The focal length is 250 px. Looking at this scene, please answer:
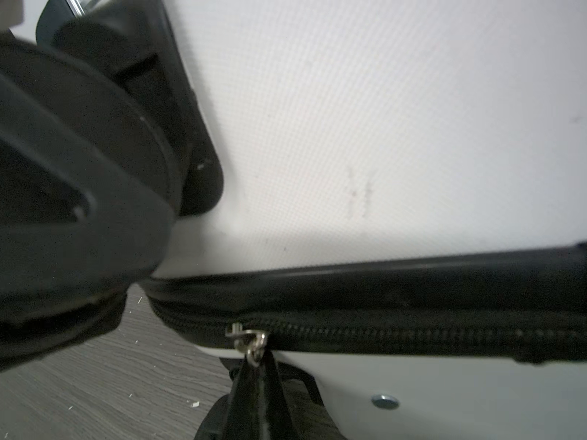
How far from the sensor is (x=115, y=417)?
191mm

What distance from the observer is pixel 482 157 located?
0.181 feet

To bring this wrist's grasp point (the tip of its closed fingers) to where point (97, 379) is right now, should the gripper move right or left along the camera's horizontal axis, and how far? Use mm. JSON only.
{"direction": "left", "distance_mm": 183}

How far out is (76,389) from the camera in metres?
0.219

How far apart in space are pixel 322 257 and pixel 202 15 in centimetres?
6.4

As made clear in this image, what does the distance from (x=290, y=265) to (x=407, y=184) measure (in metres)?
0.037

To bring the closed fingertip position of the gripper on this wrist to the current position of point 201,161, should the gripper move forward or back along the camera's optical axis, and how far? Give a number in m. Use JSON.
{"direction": "back", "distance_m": 0.025}

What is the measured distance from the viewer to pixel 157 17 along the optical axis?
55mm

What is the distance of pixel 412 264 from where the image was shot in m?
0.066

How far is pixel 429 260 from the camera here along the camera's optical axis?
65mm

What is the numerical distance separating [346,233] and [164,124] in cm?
5.8

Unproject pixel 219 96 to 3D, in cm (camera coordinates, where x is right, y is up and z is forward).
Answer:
(-1.9, 2.9, 6.1)

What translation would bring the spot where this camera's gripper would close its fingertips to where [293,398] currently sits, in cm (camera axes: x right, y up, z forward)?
(1.3, -6.8, 8.3)

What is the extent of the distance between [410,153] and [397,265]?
2.6 cm

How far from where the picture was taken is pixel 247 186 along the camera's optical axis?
0.069m

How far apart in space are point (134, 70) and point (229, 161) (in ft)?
0.110

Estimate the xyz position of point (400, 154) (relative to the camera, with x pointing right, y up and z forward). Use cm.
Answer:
(2.3, 1.3, 5.8)

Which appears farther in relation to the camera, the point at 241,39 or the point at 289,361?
the point at 289,361

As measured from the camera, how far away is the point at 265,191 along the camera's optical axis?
6.8 cm

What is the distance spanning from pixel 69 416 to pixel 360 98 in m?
0.327

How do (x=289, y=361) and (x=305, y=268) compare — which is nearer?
(x=305, y=268)

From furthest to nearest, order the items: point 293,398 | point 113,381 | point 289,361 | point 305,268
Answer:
point 113,381, point 293,398, point 289,361, point 305,268

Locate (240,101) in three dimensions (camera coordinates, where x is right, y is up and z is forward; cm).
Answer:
(-1.4, 2.8, 6.1)

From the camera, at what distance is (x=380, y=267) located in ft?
0.224

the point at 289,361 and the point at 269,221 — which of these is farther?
the point at 289,361

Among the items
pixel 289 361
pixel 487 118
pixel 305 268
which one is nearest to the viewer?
pixel 487 118

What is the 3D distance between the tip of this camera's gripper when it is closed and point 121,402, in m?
0.204
